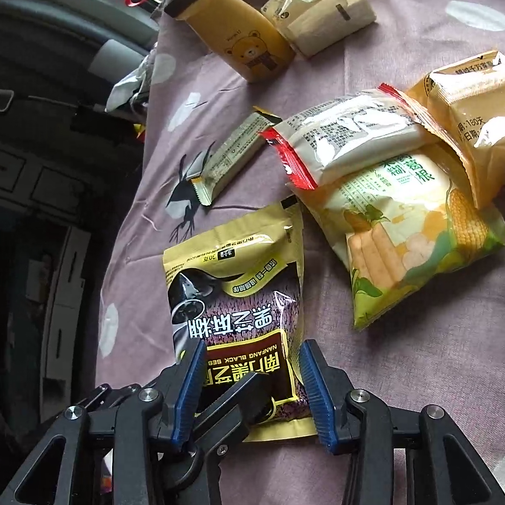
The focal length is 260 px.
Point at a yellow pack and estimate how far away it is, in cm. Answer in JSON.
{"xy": [402, 222], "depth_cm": 8.7}
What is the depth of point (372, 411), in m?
0.07
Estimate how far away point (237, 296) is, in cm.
13.1
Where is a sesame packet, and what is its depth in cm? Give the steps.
Pixel: (233, 280)
Opposite edges: (171, 325), (302, 317)
Apparent span = √((302 - 171)² + (325 - 317)²) = 131 px
Physical span ≈ 6.7 cm
Distance from the camera = focal length · physical span / apparent span = 260 · 6.7 / 131 = 13.3 cm
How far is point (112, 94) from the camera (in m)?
0.46
